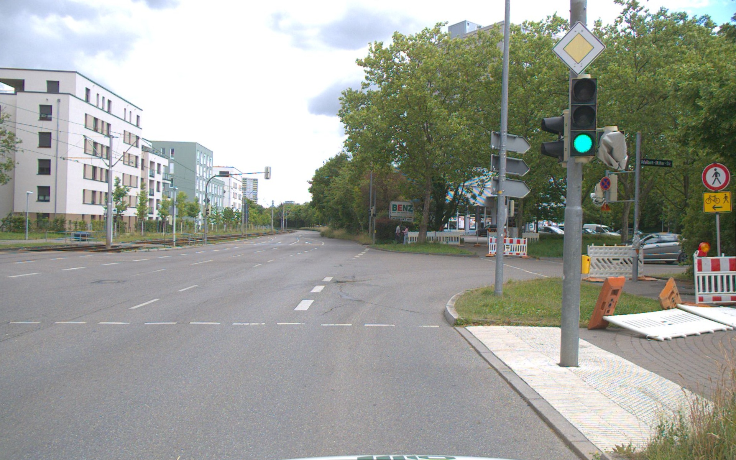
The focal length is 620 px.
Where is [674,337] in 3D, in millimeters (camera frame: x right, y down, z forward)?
(4367, 1532, 8980)

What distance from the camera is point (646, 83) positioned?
98.9 feet

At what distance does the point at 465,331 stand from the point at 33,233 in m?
66.3

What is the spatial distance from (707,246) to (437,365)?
614 inches

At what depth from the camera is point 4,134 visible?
206 feet

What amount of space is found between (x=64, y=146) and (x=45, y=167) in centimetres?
312

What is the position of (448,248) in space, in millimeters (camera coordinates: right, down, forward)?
(4860, 1368, 40430)

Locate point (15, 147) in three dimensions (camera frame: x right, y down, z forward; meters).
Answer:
(-40.70, -8.54, 70.25)

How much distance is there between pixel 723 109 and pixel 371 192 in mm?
42842

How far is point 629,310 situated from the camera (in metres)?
10.9

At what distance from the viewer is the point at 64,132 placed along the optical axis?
69.1 metres

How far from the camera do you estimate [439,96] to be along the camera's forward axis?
4437 centimetres

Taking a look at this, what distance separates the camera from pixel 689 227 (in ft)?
61.5

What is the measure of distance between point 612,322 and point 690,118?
826 centimetres

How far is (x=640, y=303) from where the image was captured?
1249 cm

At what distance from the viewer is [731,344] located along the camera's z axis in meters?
3.79

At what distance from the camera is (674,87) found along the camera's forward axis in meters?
18.8

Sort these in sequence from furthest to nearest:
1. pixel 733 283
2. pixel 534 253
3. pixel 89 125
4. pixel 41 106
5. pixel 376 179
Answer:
pixel 89 125 > pixel 41 106 > pixel 376 179 > pixel 534 253 > pixel 733 283

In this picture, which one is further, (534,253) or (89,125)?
(89,125)

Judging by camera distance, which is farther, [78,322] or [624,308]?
[624,308]

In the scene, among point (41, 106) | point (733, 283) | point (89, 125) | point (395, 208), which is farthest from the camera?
point (89, 125)

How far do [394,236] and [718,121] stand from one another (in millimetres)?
38551

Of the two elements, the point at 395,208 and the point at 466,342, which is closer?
the point at 466,342
